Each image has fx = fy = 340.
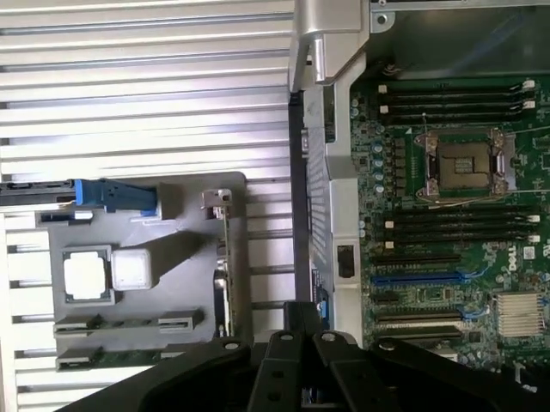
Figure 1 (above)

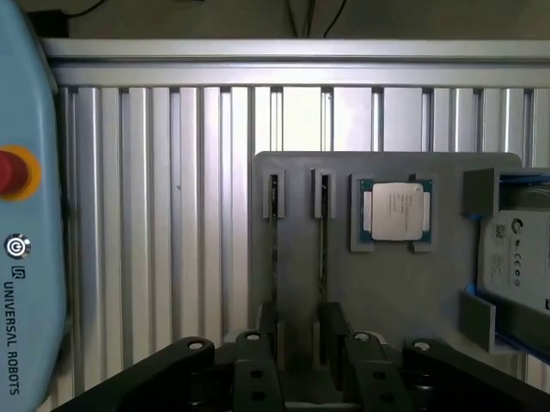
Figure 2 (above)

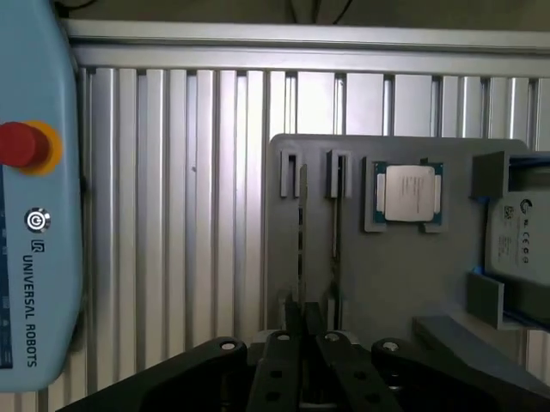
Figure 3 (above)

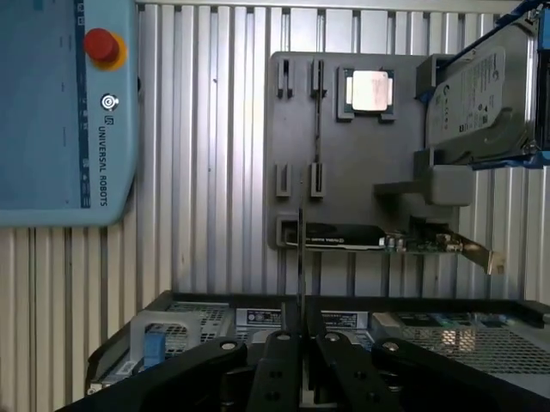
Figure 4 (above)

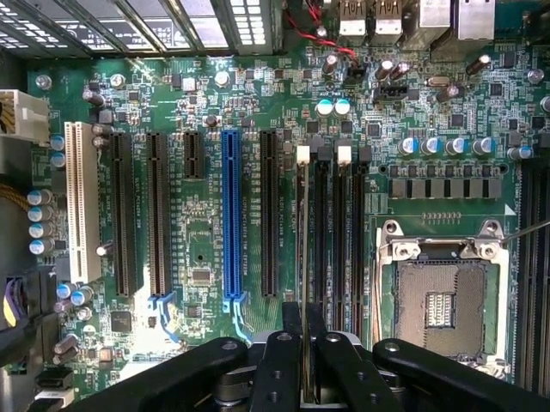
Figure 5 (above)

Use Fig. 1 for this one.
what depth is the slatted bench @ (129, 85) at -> 376mm
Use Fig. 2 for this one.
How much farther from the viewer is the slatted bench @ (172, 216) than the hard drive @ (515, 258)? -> 56mm
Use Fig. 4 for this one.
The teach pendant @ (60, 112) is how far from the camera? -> 337mm
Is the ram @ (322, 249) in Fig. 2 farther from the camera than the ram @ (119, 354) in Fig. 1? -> no
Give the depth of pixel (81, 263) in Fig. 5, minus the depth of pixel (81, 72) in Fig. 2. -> -87mm
